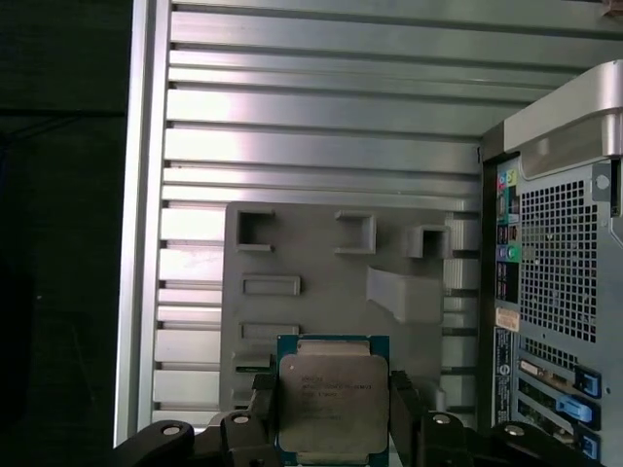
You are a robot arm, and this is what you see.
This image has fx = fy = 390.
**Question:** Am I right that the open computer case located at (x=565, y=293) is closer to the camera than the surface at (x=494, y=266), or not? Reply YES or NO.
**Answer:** YES

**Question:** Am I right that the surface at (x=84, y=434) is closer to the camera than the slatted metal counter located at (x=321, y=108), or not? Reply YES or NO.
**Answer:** NO

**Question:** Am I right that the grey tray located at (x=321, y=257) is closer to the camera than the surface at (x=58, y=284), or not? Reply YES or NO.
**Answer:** YES

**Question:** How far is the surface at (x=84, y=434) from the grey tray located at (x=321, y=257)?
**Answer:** around 122.6cm

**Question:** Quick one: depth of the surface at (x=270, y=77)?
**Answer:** around 39.0cm

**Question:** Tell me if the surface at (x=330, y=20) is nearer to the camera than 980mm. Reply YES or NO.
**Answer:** YES

